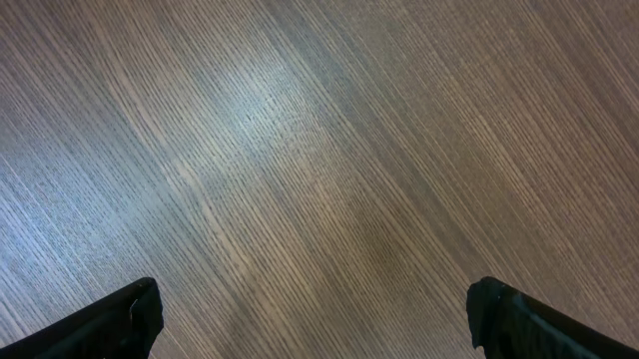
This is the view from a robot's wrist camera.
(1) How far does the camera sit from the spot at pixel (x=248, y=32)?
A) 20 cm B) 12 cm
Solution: A
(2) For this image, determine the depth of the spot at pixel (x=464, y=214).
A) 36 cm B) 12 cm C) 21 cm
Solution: C
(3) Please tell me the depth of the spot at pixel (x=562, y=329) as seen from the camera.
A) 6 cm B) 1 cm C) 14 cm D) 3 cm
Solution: A
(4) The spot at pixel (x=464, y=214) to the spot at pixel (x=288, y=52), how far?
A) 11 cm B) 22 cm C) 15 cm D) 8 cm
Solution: C
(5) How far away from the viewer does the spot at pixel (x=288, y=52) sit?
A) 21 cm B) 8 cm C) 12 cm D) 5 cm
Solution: A
